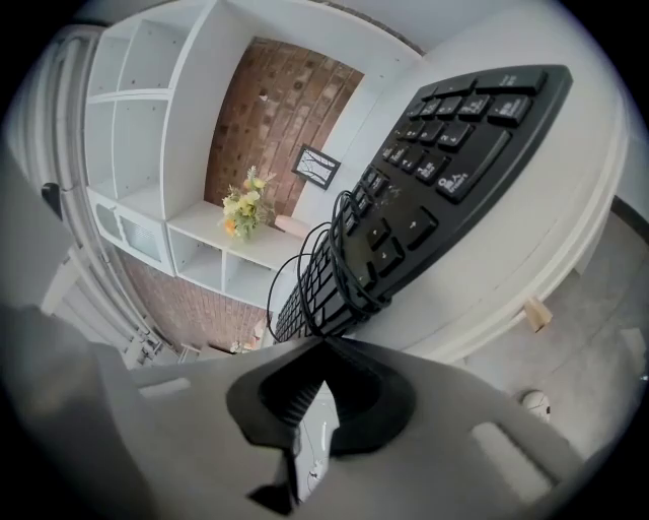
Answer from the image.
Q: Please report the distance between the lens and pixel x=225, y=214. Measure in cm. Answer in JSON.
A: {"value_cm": 39.4}
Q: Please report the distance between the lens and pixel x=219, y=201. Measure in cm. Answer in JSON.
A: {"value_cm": 62.0}
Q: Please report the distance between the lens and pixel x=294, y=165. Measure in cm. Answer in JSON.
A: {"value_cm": 48.4}
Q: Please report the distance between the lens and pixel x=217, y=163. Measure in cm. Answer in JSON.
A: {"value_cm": 51.2}
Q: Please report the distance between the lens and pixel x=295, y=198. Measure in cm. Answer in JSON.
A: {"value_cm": 63.6}
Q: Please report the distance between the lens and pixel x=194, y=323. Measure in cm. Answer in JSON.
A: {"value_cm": 137.5}
